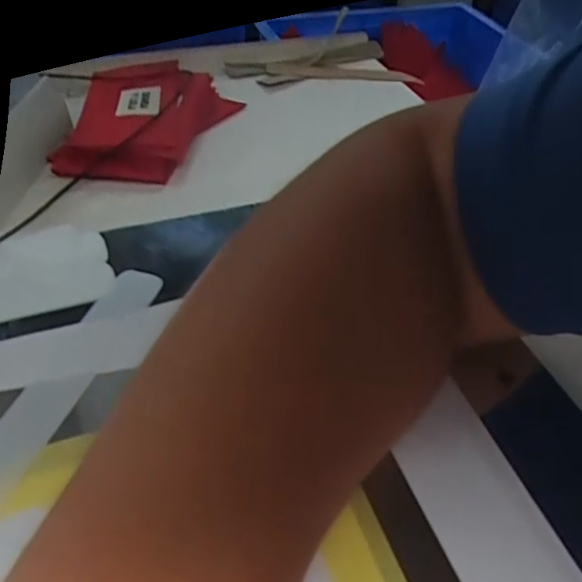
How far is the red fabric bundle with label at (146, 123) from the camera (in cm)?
45.1
